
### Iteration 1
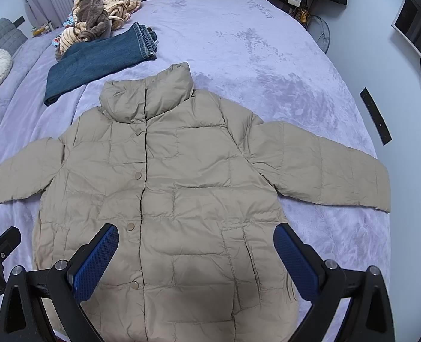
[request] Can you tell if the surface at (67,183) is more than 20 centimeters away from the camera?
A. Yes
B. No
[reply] A.
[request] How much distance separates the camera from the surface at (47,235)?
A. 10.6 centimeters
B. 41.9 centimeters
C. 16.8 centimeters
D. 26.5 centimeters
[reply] D.
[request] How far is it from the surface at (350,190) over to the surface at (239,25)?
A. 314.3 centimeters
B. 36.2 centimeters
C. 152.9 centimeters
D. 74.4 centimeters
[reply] D.

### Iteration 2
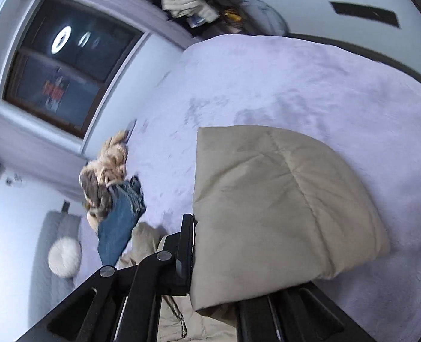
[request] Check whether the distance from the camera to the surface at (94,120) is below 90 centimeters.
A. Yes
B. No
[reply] B.
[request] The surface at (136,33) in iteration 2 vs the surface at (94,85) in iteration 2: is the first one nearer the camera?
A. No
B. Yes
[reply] B.
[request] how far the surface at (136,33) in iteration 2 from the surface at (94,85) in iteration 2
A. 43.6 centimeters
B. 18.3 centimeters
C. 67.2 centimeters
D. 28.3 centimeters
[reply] C.
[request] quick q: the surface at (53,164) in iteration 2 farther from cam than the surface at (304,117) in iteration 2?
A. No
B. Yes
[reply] B.
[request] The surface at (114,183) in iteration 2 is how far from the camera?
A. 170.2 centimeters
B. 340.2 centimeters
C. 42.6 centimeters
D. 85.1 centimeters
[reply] D.
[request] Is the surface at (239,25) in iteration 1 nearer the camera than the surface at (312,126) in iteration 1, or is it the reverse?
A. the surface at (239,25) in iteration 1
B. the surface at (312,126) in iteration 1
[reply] B.
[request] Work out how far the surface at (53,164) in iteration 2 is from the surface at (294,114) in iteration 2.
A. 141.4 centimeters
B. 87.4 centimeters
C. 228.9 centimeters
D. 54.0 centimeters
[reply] C.
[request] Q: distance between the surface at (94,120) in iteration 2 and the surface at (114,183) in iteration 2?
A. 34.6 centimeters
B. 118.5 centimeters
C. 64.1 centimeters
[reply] B.
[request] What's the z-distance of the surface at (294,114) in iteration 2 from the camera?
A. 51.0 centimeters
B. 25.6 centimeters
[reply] B.
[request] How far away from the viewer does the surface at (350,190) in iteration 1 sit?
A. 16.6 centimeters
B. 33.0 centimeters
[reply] B.
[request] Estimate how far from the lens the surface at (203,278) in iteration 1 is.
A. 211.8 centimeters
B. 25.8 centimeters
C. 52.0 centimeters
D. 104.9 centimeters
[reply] B.
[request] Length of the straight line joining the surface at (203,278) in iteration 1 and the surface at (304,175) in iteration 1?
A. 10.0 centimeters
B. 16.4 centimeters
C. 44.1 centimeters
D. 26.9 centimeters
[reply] D.
